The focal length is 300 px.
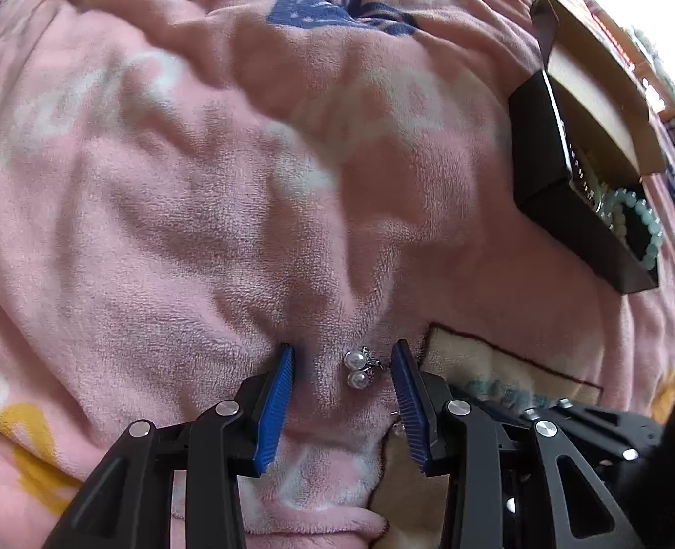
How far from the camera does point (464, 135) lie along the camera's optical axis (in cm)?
13.0

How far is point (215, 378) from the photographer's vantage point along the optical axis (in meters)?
0.10

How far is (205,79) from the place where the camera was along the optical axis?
0.12m

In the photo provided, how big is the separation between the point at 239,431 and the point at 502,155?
16.9 centimetres

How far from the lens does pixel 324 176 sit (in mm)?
125

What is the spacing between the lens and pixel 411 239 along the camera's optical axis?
0.414ft

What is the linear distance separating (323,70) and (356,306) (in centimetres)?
11.5

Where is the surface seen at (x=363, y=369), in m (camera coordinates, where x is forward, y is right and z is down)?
(0.117, 0.010, 0.038)

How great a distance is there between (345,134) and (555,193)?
0.352 ft

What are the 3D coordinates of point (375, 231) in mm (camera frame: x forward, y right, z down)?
(125, 16, -18)

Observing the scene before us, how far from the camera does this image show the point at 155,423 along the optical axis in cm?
9.5

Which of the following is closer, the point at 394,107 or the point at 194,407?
the point at 194,407

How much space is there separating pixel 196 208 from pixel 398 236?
8.5cm

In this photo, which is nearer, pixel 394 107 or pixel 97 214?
pixel 97 214

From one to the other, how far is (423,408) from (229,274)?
0.08 meters

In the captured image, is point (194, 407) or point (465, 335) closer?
point (194, 407)

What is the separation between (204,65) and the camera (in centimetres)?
12.3

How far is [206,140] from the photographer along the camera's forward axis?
114 millimetres

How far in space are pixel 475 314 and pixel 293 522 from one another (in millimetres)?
126

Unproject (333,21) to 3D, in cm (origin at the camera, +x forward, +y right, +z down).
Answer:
(13.4, -0.3, -15.3)

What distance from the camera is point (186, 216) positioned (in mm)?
109
